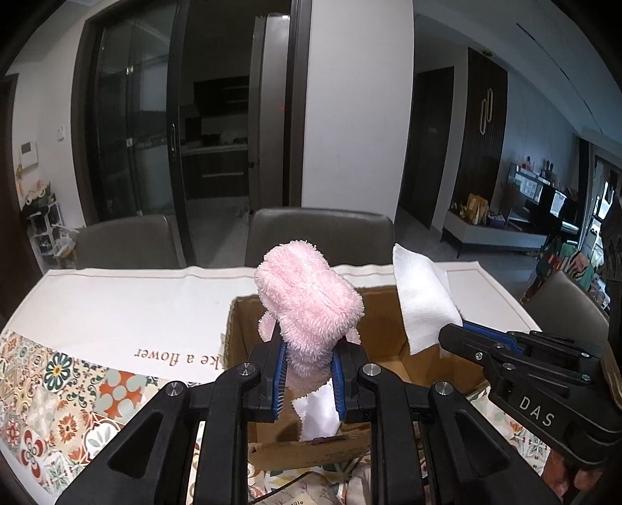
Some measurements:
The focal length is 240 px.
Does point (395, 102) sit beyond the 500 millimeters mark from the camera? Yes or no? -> Yes.
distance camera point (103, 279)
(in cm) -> Close to 45.6 centimeters.
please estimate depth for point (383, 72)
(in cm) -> Somewhere near 92.1 centimeters.
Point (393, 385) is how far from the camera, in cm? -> Roughly 6.5 centimeters.
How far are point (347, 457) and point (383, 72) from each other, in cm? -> Just about 147.4 centimeters.
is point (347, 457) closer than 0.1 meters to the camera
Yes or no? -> No.
